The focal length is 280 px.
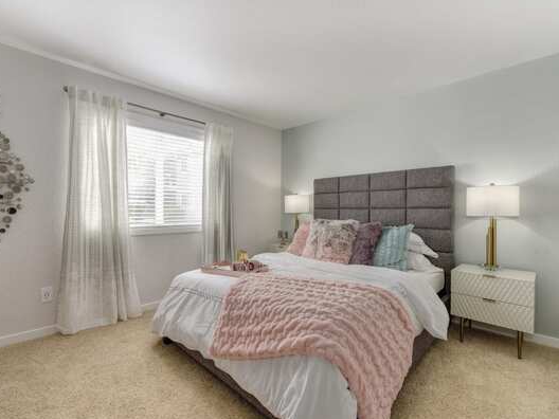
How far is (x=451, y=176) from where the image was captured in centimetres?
288

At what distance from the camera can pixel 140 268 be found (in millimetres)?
3061

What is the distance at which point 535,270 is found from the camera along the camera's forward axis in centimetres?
252

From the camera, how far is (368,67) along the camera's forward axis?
104 inches

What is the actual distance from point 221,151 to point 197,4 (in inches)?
75.8

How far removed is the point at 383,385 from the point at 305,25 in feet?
7.57

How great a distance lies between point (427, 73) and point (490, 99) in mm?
636

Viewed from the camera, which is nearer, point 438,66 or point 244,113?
point 438,66

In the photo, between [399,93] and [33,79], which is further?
[399,93]

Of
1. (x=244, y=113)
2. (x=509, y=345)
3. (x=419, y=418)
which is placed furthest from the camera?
(x=244, y=113)

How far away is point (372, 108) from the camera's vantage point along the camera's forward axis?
3575 millimetres

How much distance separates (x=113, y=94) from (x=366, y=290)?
2954 millimetres

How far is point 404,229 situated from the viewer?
282 cm

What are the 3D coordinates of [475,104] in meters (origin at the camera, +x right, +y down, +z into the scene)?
(1.90, -1.02, 2.82)

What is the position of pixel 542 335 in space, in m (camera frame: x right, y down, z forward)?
(2.23, 1.08, 2.48)

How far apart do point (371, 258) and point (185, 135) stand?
2.52 meters

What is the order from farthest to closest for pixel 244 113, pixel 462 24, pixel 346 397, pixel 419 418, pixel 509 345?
pixel 244 113 → pixel 509 345 → pixel 462 24 → pixel 419 418 → pixel 346 397

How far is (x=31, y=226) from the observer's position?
2356mm

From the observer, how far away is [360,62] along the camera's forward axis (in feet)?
8.43

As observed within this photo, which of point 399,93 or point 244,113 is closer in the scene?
point 399,93

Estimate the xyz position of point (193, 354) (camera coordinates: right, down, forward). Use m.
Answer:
(-0.62, 1.05, 2.01)

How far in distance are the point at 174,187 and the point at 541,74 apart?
371 cm

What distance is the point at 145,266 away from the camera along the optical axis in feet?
10.2
